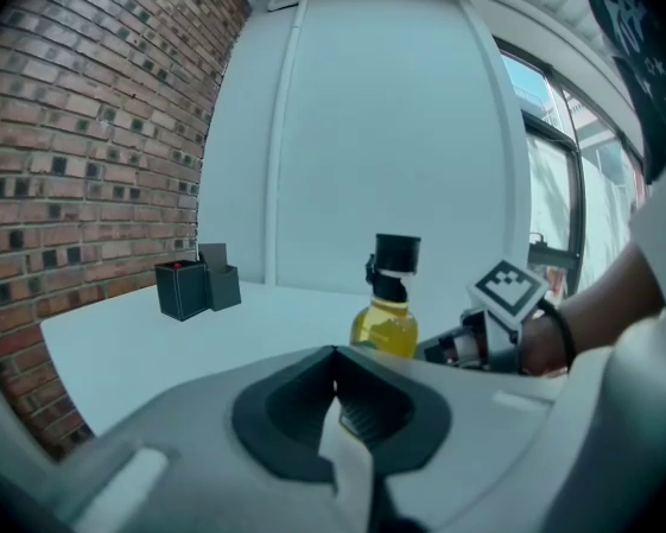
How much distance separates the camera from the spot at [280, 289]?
Its depth is about 59.5 cm.

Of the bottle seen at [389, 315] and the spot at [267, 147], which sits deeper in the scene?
The spot at [267, 147], by depth.

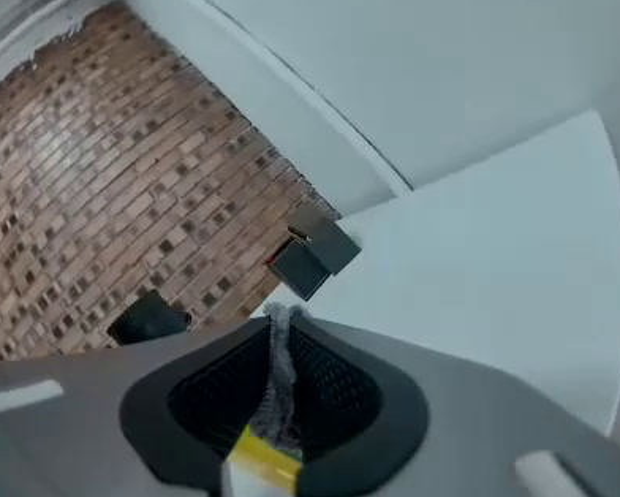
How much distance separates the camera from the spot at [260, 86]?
Its depth is about 59.8 cm.

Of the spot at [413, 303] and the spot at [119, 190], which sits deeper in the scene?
The spot at [119, 190], by depth.

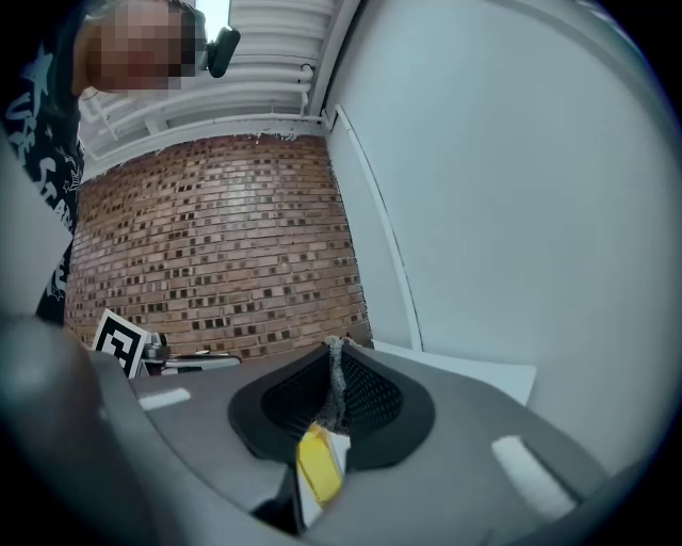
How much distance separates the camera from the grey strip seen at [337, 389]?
Its depth is about 9.5 cm.

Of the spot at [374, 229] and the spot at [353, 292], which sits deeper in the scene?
The spot at [353, 292], by depth.

